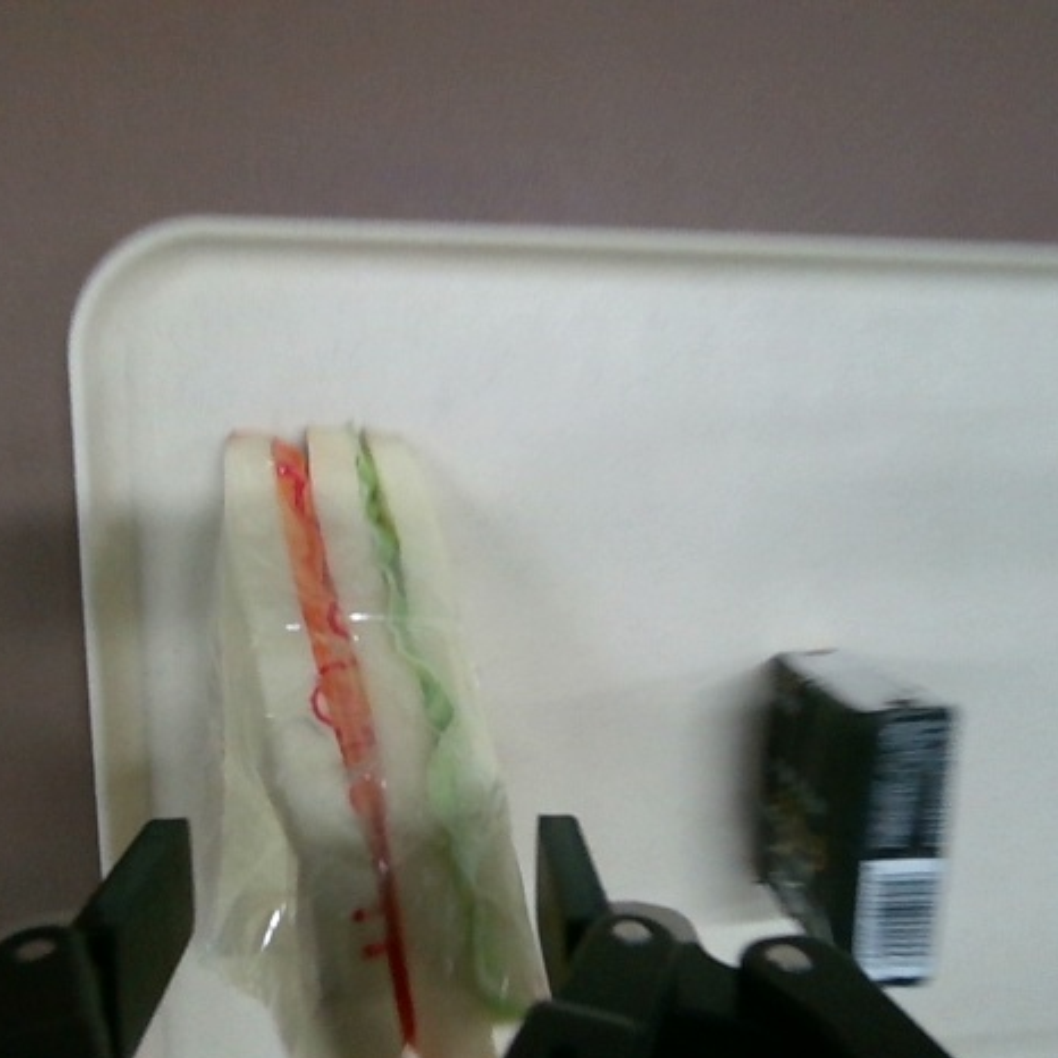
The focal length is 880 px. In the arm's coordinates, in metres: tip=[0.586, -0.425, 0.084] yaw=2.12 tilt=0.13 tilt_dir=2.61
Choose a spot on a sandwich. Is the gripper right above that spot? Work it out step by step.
Sandwich: pixel (357, 750)
Going straight down, the gripper lands at: (418, 824)
Gap right in the picture ≈ -0.012 m
Gap up in the picture ≈ 0.012 m
Picture right, in the arm's axes = (cos(yaw), sin(yaw)) = (cos(2.12), sin(2.12)) = (-0.522, 0.853)
Picture up, in the arm's axes = (-sin(yaw), cos(yaw)) = (-0.853, -0.522)
Move = gap right × picture right + gap up × picture up = -0.012 × (-0.522, 0.853) + 0.012 × (-0.853, -0.522) = (-0.004, -0.017) m
Goal = tip + move = (0.586, -0.425) + (-0.004, -0.017) = (0.582, -0.442) m
Length of the move = √((-0.004)² + (-0.017)²) = 0.017 m
Lined up (within 0.02 m)? 0.017 < 0.02, so yes
